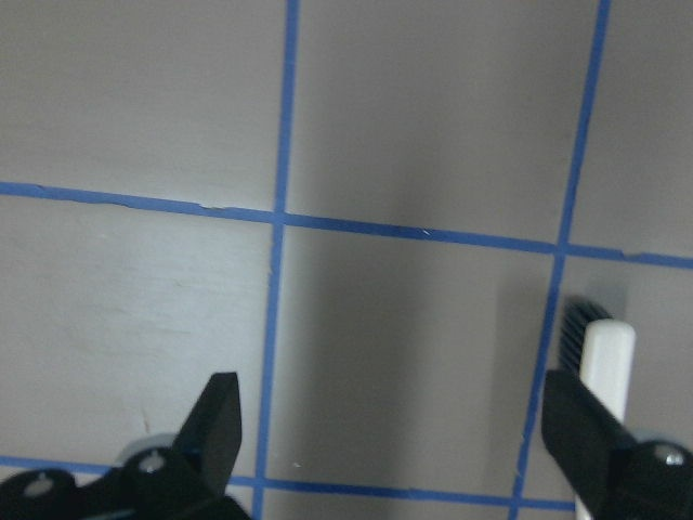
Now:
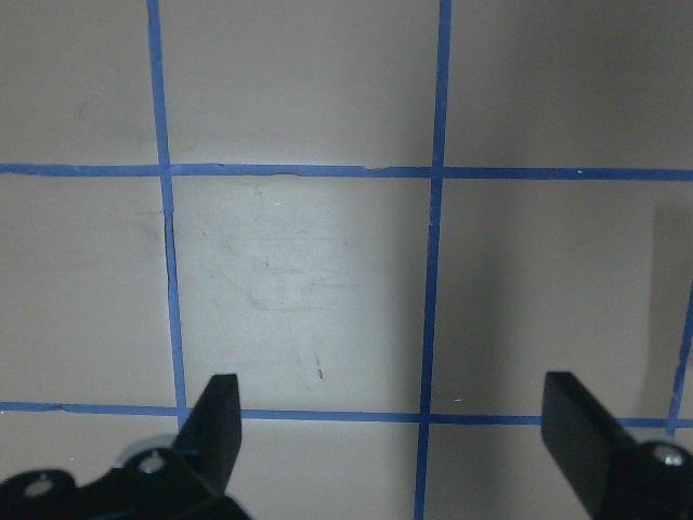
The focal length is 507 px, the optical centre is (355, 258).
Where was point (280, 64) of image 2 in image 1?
[113, 88]
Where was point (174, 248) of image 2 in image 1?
out of view
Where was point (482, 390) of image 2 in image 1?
[321, 454]
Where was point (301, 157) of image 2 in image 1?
[132, 189]
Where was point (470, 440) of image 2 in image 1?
[307, 508]
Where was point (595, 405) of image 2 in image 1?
on the gripper
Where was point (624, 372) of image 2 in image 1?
[471, 443]
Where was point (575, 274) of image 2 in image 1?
[422, 337]
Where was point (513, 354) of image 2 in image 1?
[355, 418]
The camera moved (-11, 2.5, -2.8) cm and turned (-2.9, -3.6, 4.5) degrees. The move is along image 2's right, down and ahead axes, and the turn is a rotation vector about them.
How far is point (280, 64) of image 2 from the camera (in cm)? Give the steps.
Same point in image 1: (113, 88)
Lens distortion: small
Corrected for the turn = (113, 88) rotated by (2.9, 3.6, -4.5) degrees = (134, 82)
Disparity in x = 134 - 280 = -146 px
Pixels from centre = 134 - 355 = -221 px
Depth = (focal length * move right - pixels from centre * move ahead) / disparity = (507 * (-11) - (-221) * (-2.8)) / (-146) = (-5577 - 618.8) / (-146) = -6195.8 / (-146) = 42.4 cm
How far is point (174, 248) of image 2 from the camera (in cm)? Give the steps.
Same point in image 1: out of view, so can't triangulate
Depth by eye ≈ 46.2 cm
